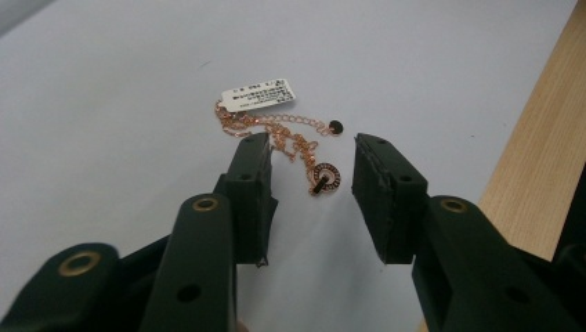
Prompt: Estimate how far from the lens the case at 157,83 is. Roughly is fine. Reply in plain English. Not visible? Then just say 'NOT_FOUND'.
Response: NOT_FOUND

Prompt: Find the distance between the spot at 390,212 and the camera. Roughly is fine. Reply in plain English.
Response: I'd say 8 centimetres.

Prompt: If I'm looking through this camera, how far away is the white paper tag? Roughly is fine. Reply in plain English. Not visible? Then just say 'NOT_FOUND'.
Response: That's 14 centimetres.

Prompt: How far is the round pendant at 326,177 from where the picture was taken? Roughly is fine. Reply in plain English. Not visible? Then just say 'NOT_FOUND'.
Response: Its depth is about 13 centimetres.

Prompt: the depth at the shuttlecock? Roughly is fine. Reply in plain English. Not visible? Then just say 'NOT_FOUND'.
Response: NOT_FOUND

